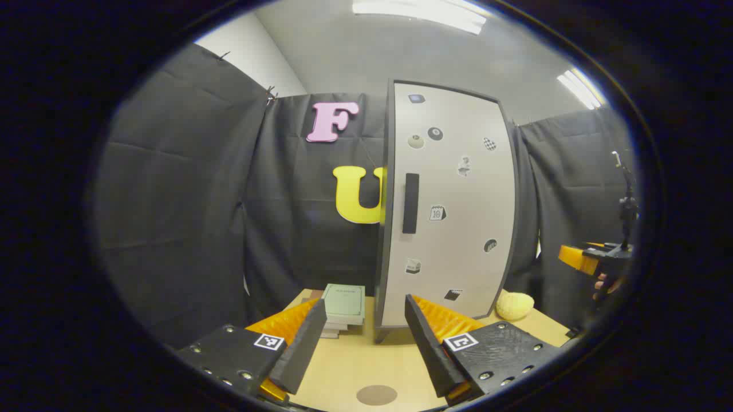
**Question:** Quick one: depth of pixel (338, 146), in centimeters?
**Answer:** Maybe 101.9cm.

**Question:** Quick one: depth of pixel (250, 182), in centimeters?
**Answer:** Maybe 92.6cm.

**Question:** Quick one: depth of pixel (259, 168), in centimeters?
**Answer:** Maybe 93.4cm.

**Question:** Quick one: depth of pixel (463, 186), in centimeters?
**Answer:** Maybe 42.2cm.

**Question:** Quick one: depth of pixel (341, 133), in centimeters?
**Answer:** Maybe 104.1cm.

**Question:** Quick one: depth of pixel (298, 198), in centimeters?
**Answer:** Maybe 94.9cm.

